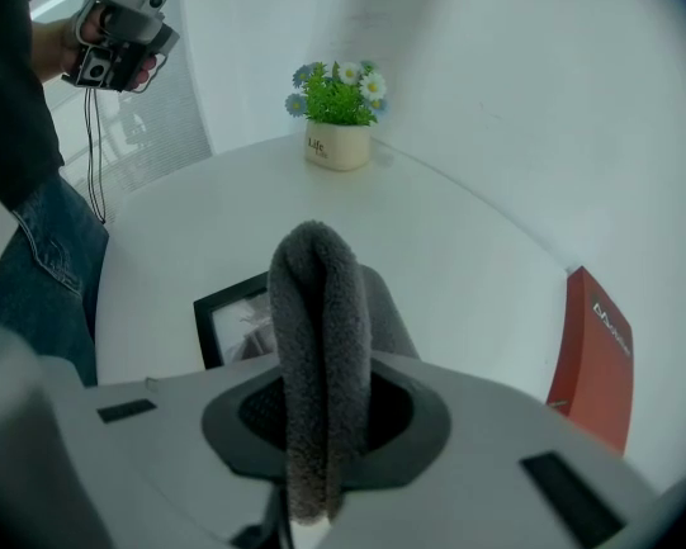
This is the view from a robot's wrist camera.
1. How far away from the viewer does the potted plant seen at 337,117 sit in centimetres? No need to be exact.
25 cm.
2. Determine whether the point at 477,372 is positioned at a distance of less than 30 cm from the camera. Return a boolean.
True
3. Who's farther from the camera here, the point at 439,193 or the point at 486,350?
The point at 439,193.
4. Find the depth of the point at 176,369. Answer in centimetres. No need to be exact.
13 cm.
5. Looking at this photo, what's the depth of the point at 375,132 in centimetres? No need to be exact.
40 cm.
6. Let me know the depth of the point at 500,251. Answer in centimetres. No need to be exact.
23 cm.
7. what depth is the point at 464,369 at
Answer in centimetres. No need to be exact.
15 cm.
